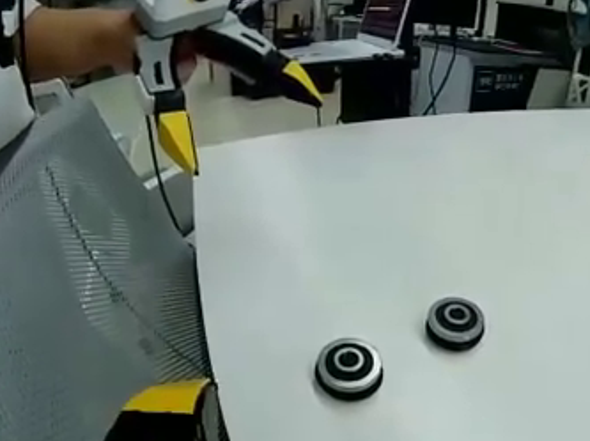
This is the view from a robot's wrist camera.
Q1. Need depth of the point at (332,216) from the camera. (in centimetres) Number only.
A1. 41.1

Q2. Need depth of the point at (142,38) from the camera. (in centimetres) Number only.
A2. 26.9

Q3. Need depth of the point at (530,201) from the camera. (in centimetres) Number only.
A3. 40.4

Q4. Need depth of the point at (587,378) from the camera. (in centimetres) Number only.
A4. 19.1

